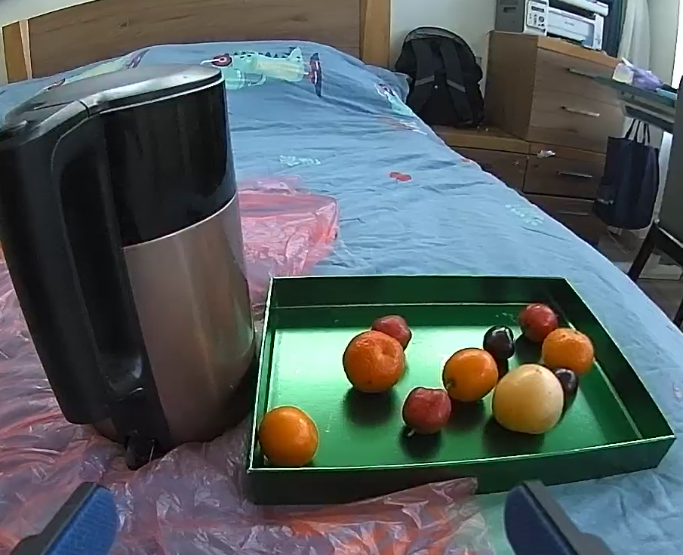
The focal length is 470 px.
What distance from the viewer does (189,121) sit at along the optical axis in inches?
8.45

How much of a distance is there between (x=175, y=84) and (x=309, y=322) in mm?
257

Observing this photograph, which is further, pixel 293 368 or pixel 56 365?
pixel 293 368

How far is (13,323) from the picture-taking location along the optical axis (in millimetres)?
385

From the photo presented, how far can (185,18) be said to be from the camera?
152.3cm

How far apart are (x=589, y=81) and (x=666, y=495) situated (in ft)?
5.74

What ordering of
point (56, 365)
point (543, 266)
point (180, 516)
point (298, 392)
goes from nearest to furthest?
point (56, 365)
point (180, 516)
point (298, 392)
point (543, 266)

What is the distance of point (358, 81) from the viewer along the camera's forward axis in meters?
1.38

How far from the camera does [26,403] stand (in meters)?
0.30

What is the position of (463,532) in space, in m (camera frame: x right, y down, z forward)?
(0.070, 0.137, 0.221)

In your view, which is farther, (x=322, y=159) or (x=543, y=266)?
(x=322, y=159)

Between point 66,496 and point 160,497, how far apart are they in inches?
2.48

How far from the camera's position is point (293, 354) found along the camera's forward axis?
376 mm

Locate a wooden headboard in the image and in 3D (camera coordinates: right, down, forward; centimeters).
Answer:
[195,20], at (-53.4, -101.7, 153.5)

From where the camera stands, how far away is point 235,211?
27.3 centimetres

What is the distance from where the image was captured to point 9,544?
0.19m

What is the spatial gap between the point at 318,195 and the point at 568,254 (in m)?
0.36

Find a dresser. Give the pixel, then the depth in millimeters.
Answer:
[550, 84], 1520 millimeters

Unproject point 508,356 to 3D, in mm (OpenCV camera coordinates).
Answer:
(139, 62, 363)
